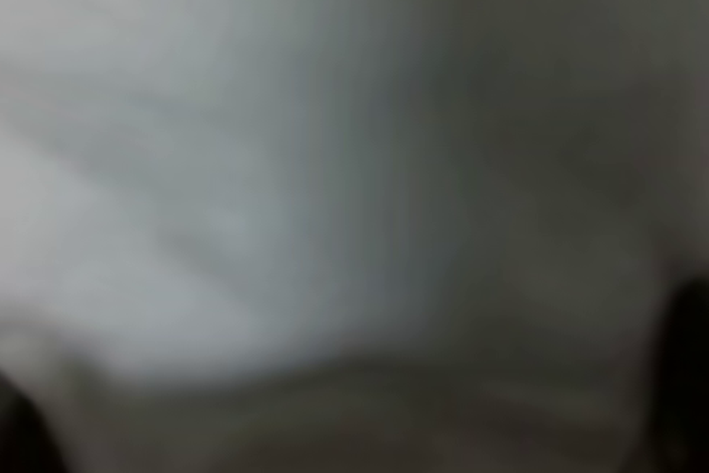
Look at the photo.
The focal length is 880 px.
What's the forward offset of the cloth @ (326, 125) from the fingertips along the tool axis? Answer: That'd be 0.8 cm.
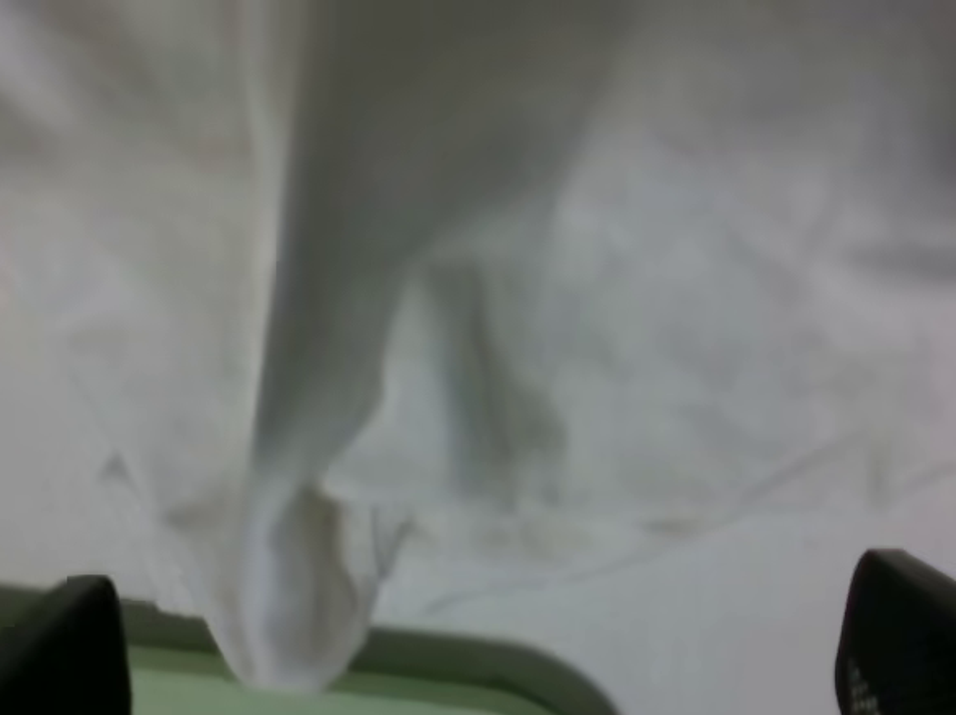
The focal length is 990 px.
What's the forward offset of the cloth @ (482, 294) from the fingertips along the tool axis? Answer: That'd be 8.4 cm.
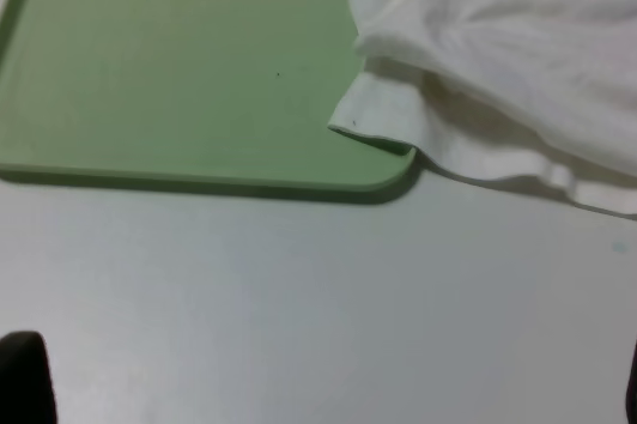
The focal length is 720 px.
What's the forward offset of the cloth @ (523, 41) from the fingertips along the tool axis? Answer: That'd be 31.0 cm.
